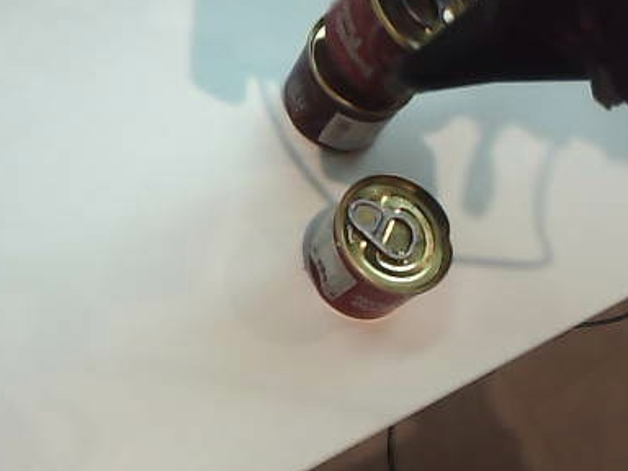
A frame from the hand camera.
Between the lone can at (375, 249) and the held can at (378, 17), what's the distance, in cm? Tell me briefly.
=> I'd say 8.9 centimeters.
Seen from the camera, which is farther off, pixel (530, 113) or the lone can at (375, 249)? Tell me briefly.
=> Farther: pixel (530, 113)
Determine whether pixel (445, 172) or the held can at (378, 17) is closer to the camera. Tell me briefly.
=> The held can at (378, 17) sits closer.
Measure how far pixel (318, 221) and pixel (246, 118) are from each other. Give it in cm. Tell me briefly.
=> Just about 5.8 centimeters.
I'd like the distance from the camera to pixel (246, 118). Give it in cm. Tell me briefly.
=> The depth is 34.8 centimeters.
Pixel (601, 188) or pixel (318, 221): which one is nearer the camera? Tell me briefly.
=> Pixel (318, 221), by the look of it.
